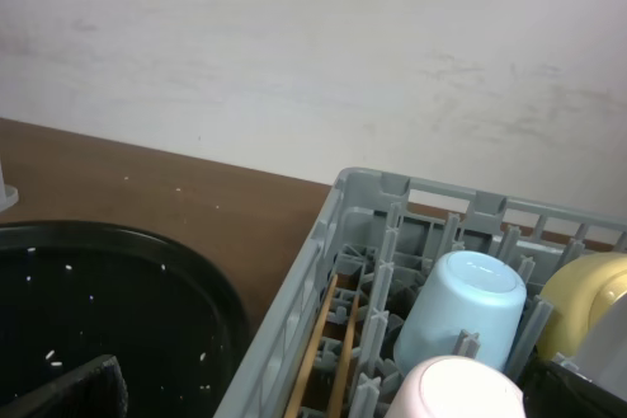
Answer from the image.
the light-blue cup at 470,300 ahead of fingertips along the gripper's pointing direction:
131 mm
planar fingertip move to the pink cup at 456,414:
56 mm right; 68 mm down
depth reading for the pink cup at 456,414:
167 mm
the wooden stick at 290,417 above/below tool axis (wrist cam):
142 mm down
